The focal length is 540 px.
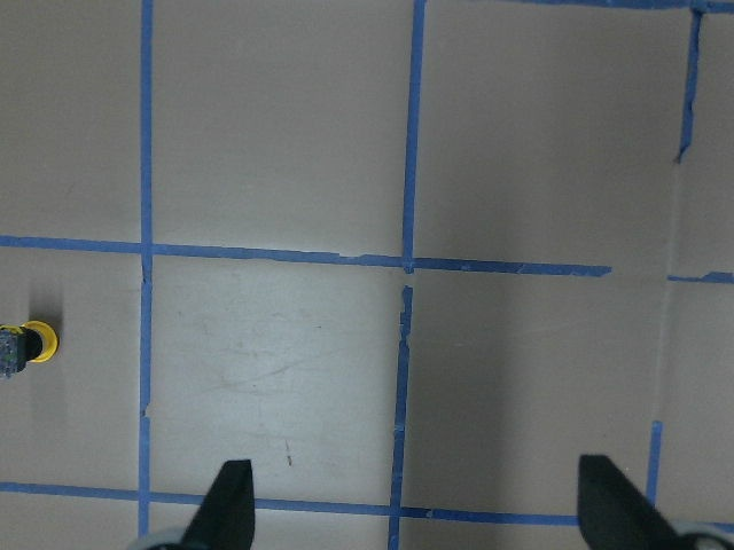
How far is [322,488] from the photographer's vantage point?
1.653 feet

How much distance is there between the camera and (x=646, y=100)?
1.538ft

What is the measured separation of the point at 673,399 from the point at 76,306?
1.824 ft

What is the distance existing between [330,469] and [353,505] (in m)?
0.041

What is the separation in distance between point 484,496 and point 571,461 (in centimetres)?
8.7

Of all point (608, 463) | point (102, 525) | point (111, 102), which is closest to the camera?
point (608, 463)

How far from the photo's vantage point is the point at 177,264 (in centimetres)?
48.8

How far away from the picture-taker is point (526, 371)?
0.492m

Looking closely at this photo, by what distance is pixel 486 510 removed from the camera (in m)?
0.504

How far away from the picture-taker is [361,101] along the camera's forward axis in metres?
0.473

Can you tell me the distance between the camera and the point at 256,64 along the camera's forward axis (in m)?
0.471

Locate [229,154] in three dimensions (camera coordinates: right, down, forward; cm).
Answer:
(-13.0, -10.7, 47.9)

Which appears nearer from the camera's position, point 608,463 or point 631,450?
point 608,463

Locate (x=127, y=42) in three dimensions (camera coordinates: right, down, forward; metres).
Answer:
(-0.218, -0.203, 0.470)

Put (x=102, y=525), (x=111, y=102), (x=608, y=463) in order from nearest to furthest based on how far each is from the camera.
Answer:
(x=608, y=463), (x=111, y=102), (x=102, y=525)

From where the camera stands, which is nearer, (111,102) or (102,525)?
(111,102)

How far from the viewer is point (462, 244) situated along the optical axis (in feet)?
1.584

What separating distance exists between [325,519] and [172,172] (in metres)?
0.351

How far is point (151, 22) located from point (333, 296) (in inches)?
11.34

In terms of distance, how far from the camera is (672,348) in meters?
0.488

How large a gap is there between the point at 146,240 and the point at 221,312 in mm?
94

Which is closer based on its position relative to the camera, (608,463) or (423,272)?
(608,463)

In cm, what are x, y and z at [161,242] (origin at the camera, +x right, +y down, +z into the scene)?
(-19.5, -2.8, 48.7)
